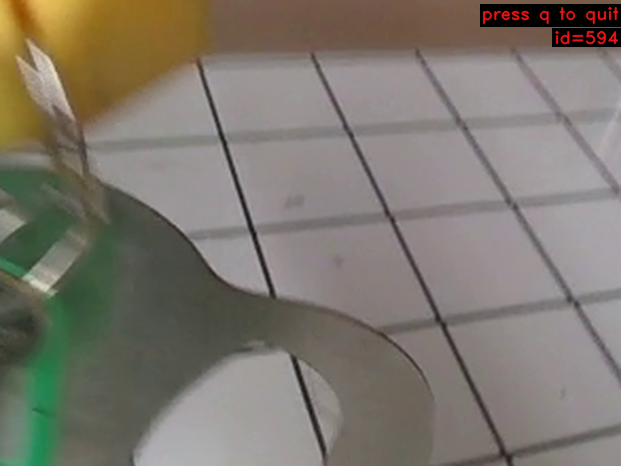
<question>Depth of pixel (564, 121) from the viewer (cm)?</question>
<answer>roughly 71.6 centimetres</answer>
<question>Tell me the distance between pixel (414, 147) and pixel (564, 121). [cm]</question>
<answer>roughly 15.3 centimetres</answer>
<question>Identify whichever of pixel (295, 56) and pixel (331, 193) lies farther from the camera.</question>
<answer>pixel (295, 56)</answer>
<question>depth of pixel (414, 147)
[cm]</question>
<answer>roughly 66.2 centimetres</answer>
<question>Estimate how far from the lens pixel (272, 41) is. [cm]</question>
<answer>roughly 78.6 centimetres</answer>
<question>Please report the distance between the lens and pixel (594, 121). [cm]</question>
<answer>roughly 72.2 centimetres</answer>
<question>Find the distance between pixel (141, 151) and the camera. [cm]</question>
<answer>roughly 61.5 centimetres</answer>
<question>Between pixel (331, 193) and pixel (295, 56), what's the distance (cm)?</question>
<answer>roughly 18.0 centimetres</answer>
